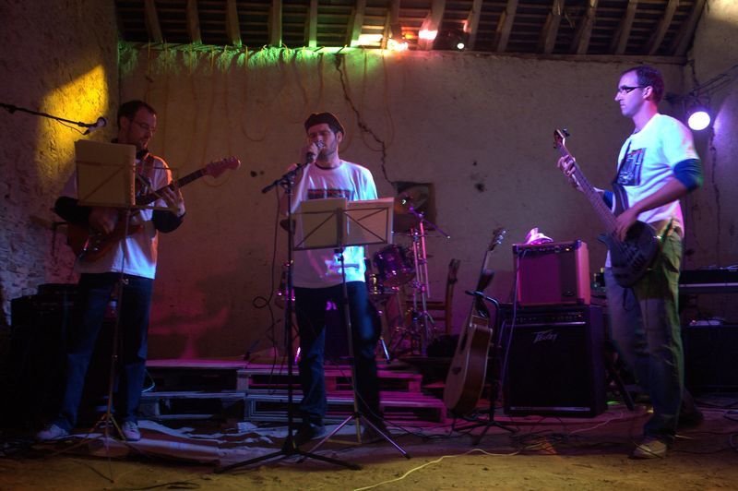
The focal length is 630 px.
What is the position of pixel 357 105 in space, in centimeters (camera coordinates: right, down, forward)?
(-14, -174, 784)

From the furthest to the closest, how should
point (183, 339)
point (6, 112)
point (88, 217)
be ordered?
point (183, 339)
point (6, 112)
point (88, 217)

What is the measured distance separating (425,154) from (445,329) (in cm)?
219

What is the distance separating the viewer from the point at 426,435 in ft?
14.7

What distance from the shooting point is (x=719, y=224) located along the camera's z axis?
23.8 feet

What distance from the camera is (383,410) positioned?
5020 millimetres

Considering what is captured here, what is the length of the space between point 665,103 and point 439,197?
10.3 ft

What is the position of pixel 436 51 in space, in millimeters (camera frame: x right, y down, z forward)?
(860, -2462, 8008)

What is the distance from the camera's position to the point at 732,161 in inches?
276

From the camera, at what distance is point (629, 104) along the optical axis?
3836 mm

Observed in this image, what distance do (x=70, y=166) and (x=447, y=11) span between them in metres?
4.61

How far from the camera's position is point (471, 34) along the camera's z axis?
775 centimetres

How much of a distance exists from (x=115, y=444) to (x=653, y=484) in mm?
3042

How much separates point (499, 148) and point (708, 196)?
8.19 ft

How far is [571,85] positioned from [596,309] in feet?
13.1

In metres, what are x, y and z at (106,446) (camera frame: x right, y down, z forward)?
(-1.40, 1.07, 3.36)

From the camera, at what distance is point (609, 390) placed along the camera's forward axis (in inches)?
253

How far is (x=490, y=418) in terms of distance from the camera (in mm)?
4363

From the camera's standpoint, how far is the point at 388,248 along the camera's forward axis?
671 centimetres

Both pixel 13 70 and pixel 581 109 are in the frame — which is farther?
pixel 581 109

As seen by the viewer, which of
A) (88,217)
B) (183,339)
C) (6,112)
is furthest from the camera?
(183,339)

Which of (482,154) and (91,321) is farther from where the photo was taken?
(482,154)

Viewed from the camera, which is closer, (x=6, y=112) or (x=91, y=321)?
(x=91, y=321)
